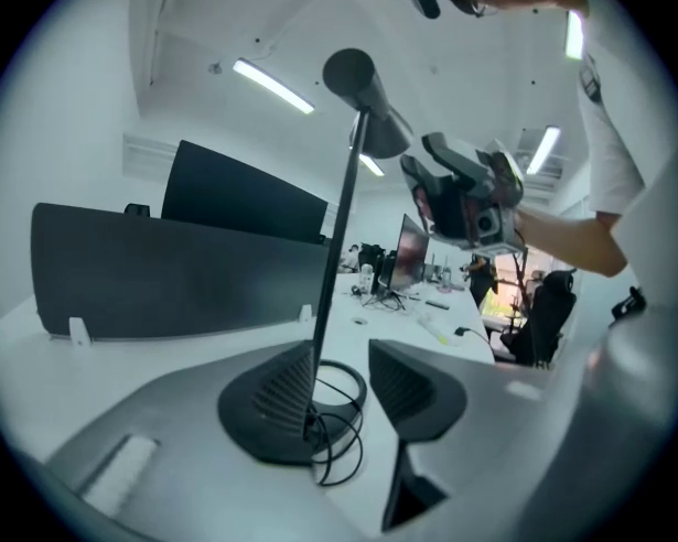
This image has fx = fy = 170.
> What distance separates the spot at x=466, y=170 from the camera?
~13.2 centimeters.
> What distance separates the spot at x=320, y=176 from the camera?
~425.5 centimeters.
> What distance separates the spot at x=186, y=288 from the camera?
~28.6 centimeters.
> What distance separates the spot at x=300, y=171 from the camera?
~378.9 centimeters.
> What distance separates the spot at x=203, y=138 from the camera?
~205.2 centimeters.
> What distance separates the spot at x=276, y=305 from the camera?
~47.5 centimeters.
